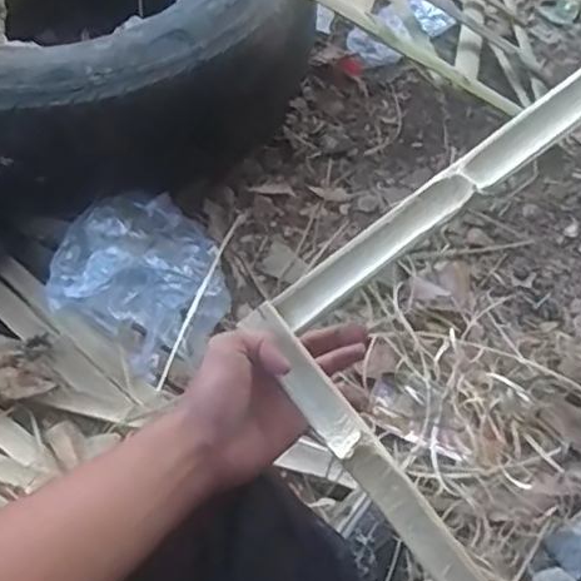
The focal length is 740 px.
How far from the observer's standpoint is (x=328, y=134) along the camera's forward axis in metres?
0.94

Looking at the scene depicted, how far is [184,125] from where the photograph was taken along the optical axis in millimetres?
791

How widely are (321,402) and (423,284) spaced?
36.5cm

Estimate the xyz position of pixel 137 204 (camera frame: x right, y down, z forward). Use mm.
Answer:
(-166, -94, 791)

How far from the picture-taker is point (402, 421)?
0.73 m

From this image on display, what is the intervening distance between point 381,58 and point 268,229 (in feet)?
1.11

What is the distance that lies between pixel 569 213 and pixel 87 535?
693mm

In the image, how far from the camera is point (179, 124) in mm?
783

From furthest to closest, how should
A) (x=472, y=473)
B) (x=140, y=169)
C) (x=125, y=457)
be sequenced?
(x=140, y=169) > (x=472, y=473) > (x=125, y=457)

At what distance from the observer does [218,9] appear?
77.1 cm

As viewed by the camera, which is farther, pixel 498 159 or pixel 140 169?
pixel 140 169

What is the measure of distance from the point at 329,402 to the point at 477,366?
0.31 metres

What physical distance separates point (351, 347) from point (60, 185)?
40.1 centimetres

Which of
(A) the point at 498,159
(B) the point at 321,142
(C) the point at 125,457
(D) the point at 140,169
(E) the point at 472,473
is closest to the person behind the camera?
(C) the point at 125,457

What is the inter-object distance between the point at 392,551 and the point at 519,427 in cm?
19.1

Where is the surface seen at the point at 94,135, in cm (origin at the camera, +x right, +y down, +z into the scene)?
(-19.9, -15.8, 73.6)

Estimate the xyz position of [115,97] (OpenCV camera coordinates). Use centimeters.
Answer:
(-17.4, -19.3, 71.5)

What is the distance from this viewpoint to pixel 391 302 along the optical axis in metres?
0.79

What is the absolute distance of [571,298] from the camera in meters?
0.82

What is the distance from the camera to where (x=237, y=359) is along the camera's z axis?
0.47 meters

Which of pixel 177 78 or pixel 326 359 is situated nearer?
pixel 326 359

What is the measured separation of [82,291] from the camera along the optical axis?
72.6cm

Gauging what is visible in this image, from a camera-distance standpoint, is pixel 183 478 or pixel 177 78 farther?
pixel 177 78
